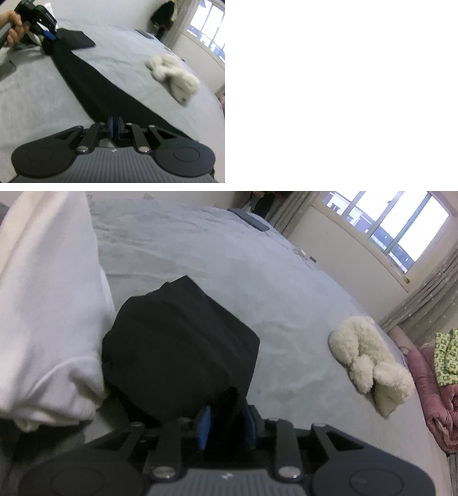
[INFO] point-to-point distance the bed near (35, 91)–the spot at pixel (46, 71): 8 cm
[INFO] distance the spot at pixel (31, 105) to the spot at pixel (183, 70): 54 cm
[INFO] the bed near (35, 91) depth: 19 cm
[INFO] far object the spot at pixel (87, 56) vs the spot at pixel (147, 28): the spot at pixel (147, 28)
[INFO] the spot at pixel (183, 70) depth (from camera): 38 cm
